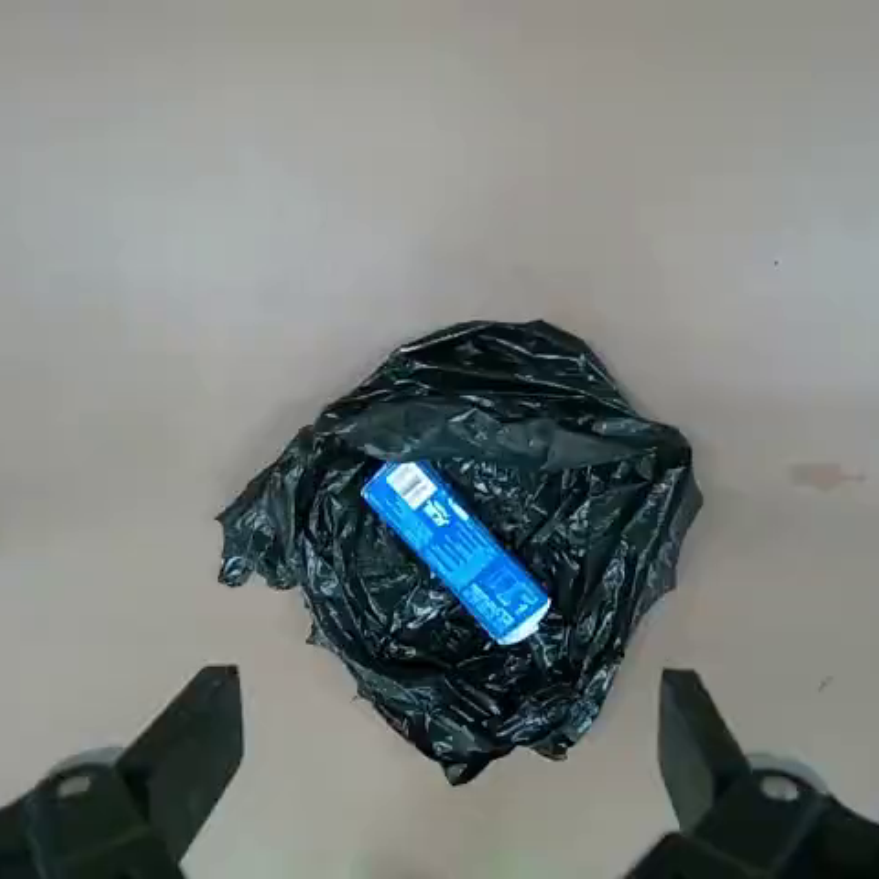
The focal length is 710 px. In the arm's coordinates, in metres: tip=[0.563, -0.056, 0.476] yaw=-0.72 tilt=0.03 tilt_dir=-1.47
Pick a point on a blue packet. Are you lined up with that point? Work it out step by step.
Blue packet: at (455, 553)
Going straight down, the gripper lands at: (477, 450)
Offset right in the picture ≈ -0.020 m
Offset up in the picture ≈ -0.097 m
Picture right, in the arm's axes = (cos(yaw), sin(yaw)) = (cos(-0.72), sin(-0.72)) = (0.752, -0.659)
Picture up, in the arm's axes = (-sin(yaw), cos(yaw)) = (0.659, 0.752)
Move = offset right · picture right + offset up · picture up = -0.020 · (0.752, -0.659) + (-0.097) · (0.659, 0.752) = (-0.079, -0.060) m
Target = tip + move = (0.563, -0.056) + (-0.079, -0.060) = (0.484, -0.116) m
Length of the move = √((-0.079)² + (-0.060)²) = 0.099 m
Lined up (within 0.02 m)? 0.099 ≥ 0.02, so no
